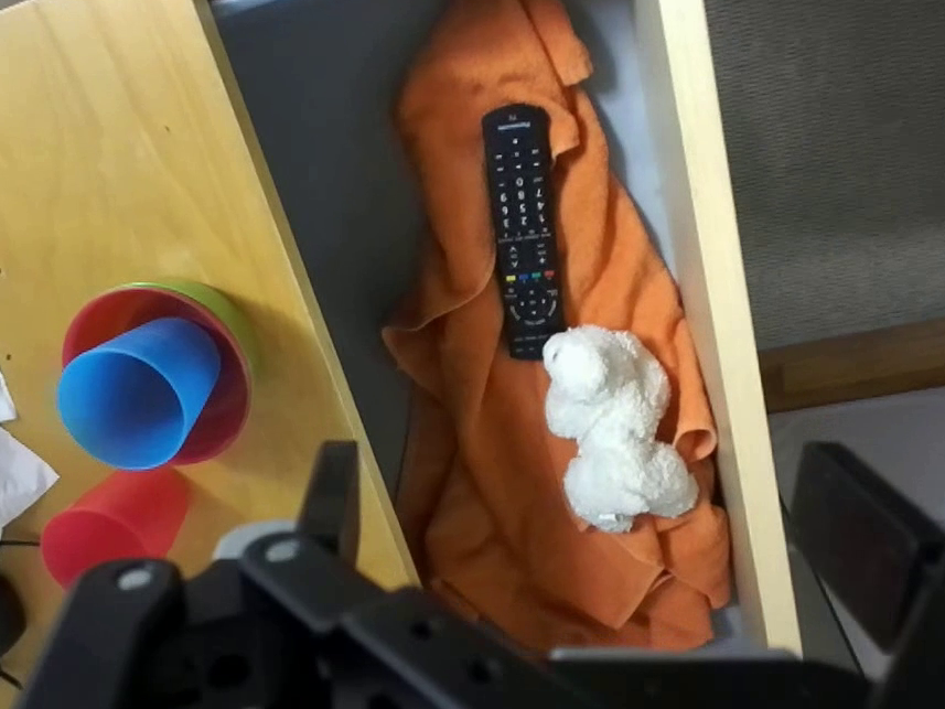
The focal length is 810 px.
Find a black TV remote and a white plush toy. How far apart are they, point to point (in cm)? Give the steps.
Black TV remote: pixel (523, 224), depth ~ 66.1 cm
White plush toy: pixel (620, 427), depth ~ 64.7 cm
Offset across the image ~ 18.2 cm
Depth offset = 66.1 - 64.7 = 1.4 cm
Total distance = sqrt(offset across the image**2 + depth offset**2) = sqrt(18.2**2 + 1.4**2) = 18.3 cm
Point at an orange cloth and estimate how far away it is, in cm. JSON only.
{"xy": [475, 417], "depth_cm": 73.3}
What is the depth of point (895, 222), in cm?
115.6
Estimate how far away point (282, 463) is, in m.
0.568
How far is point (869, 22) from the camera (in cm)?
106.2
